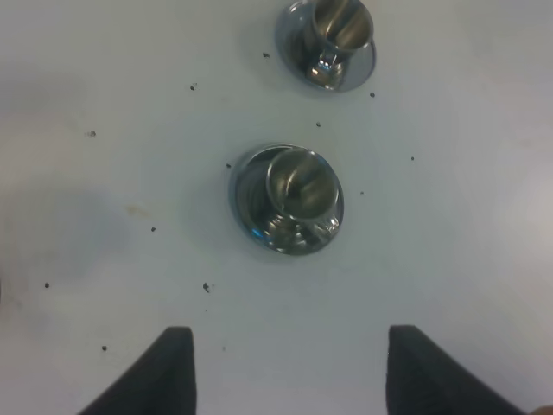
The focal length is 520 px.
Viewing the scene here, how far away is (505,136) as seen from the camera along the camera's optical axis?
21.28 inches

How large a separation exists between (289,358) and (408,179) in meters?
0.199

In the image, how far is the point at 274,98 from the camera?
0.469 m

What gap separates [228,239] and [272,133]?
4.10 inches

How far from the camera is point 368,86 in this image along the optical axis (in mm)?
504

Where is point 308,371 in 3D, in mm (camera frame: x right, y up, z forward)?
(26, -131, 415)

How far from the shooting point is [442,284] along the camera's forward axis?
0.474m

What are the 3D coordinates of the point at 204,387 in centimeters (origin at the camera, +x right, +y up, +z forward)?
(-5.2, -13.4, 38.7)

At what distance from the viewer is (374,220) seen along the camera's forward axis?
0.468 metres

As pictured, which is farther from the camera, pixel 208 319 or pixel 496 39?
pixel 496 39

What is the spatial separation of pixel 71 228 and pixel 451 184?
0.340 meters

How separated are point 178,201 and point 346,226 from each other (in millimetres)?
147

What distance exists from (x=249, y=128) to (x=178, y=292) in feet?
0.499

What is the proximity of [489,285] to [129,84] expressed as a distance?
365 mm

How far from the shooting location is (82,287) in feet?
1.249

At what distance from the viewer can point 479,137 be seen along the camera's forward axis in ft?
1.737

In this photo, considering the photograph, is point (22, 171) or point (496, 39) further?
point (496, 39)

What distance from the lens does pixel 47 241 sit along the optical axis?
38.1 centimetres

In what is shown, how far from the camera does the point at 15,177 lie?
386 millimetres

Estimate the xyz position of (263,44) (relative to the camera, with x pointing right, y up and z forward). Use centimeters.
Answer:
(-1.1, 14.6, 48.1)
